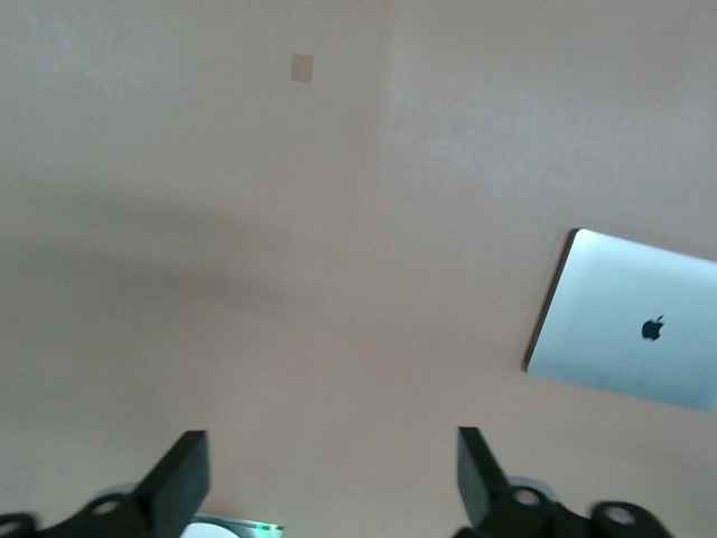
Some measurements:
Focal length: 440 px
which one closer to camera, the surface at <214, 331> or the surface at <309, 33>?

The surface at <309, 33>.

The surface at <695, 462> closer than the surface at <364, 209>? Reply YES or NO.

NO.

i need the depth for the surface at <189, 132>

0.51 m.

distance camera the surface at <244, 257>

0.55 m.

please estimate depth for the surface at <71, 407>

0.59 m.

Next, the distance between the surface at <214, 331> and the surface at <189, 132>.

0.25 m.

